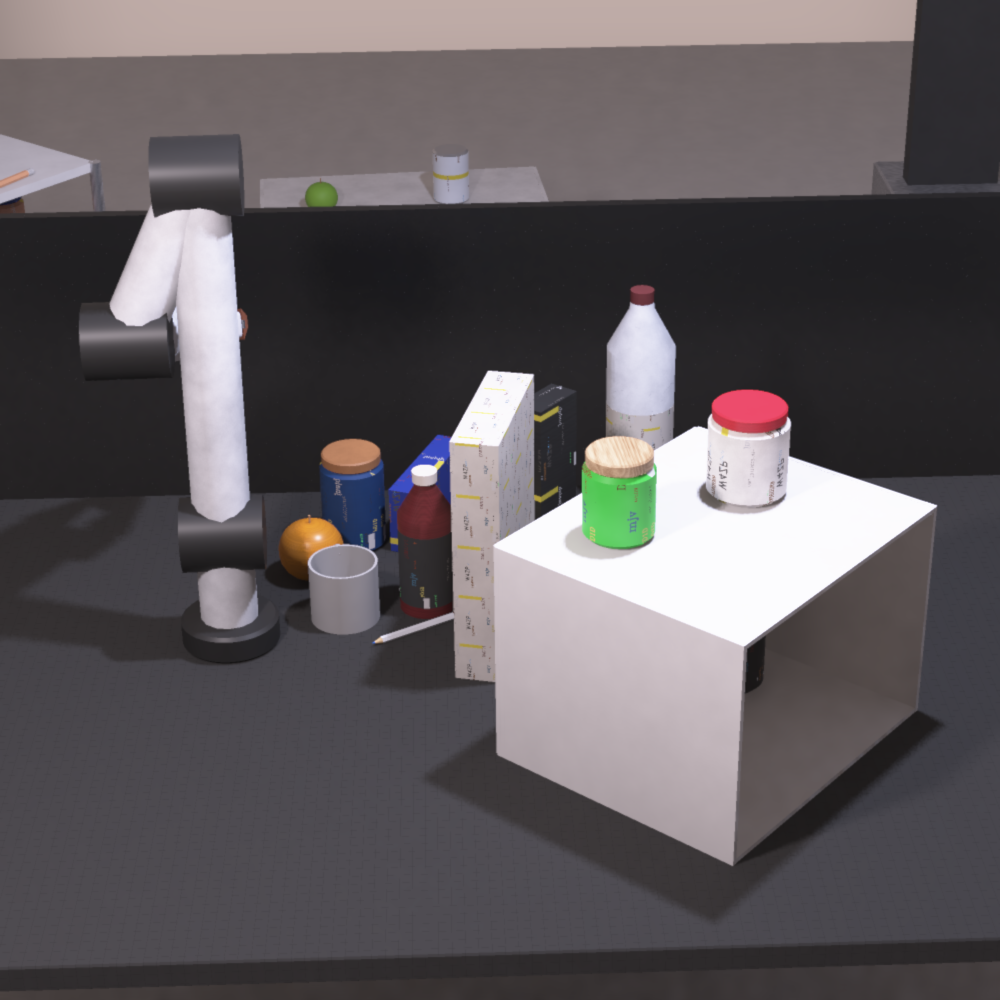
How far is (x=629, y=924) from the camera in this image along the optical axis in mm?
2063

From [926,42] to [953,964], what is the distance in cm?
179.6

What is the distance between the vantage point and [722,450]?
2246 millimetres

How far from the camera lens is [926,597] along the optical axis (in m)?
2.32

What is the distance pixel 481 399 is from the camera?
2411 mm

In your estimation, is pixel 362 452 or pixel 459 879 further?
pixel 362 452

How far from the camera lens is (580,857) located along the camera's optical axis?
7.079 feet

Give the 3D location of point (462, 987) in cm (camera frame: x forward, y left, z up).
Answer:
(289.9, 5.1, -66.8)

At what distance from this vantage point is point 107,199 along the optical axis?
573.4cm

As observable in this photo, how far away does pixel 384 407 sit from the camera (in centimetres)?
318.0

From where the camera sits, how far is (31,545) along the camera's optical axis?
2.75 meters

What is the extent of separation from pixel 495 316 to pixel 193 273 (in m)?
0.86

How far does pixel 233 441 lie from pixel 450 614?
358mm

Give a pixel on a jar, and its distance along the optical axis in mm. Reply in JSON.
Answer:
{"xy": [748, 448], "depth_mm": 2231}

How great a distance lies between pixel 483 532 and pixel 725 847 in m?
0.46

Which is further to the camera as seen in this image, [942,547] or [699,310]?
[699,310]

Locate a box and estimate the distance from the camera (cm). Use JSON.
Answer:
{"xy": [488, 507], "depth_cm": 234.4}

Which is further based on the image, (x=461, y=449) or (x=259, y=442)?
(x=259, y=442)

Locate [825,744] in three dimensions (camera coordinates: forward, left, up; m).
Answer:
(2.322, -0.357, -0.268)
